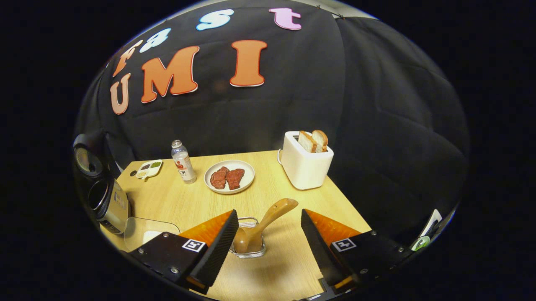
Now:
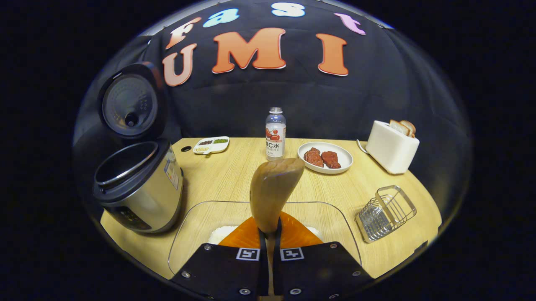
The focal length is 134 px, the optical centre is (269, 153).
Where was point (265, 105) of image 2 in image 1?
[186, 128]
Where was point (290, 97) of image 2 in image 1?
[206, 117]
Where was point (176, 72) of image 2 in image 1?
[119, 102]
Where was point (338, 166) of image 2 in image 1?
[238, 186]
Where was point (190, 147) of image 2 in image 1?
[135, 171]
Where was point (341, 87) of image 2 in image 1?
[255, 99]
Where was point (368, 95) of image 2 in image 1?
[290, 102]
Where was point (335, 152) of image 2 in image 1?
[243, 169]
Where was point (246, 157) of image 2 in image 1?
[170, 180]
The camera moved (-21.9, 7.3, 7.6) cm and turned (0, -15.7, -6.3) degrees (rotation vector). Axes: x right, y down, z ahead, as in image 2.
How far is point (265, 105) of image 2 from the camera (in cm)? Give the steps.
In image 1: (186, 128)
Lens distortion: too large to triangulate
Depth ≈ 61.2 cm
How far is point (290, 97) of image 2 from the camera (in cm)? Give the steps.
In image 1: (206, 117)
Lens distortion: too large to triangulate
Depth ≈ 57.7 cm
